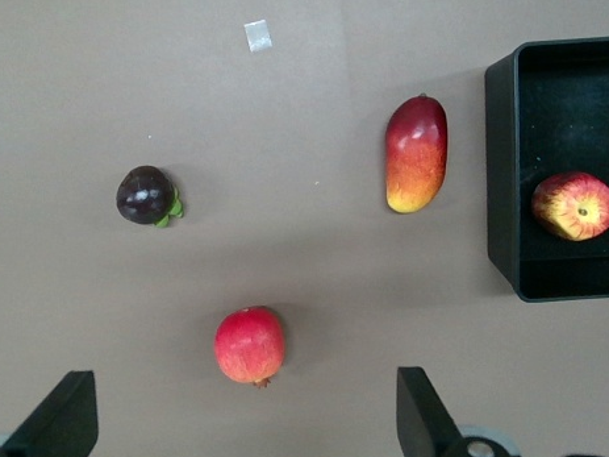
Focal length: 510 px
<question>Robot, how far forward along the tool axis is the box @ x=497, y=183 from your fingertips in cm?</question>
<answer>Around 37.1 cm.</answer>
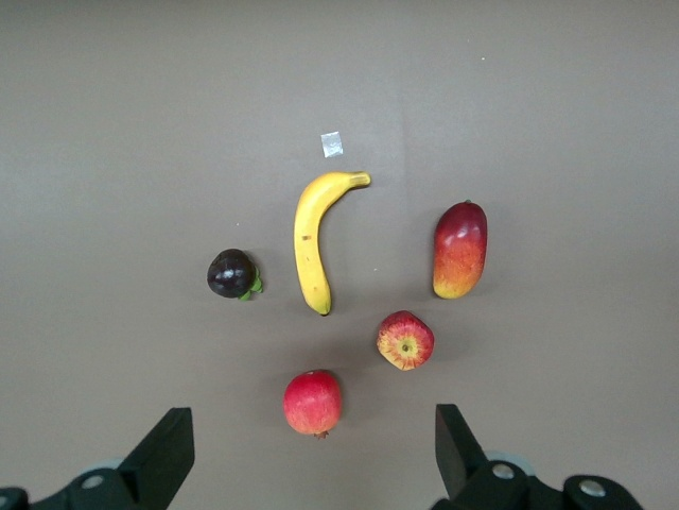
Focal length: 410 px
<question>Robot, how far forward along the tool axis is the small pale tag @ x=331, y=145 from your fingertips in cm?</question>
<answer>Around 38.3 cm.</answer>
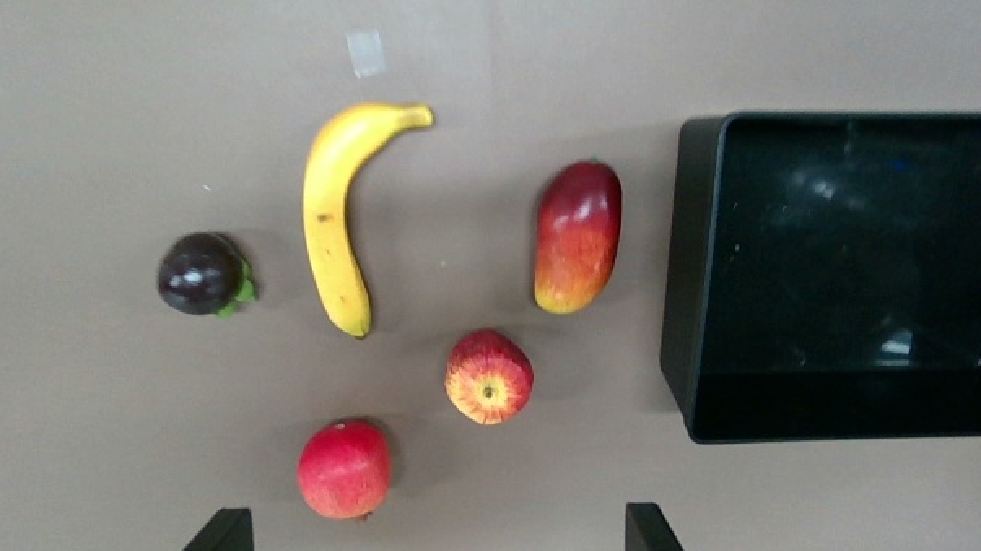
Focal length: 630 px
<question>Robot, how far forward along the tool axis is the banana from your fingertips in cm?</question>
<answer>Around 31.1 cm.</answer>
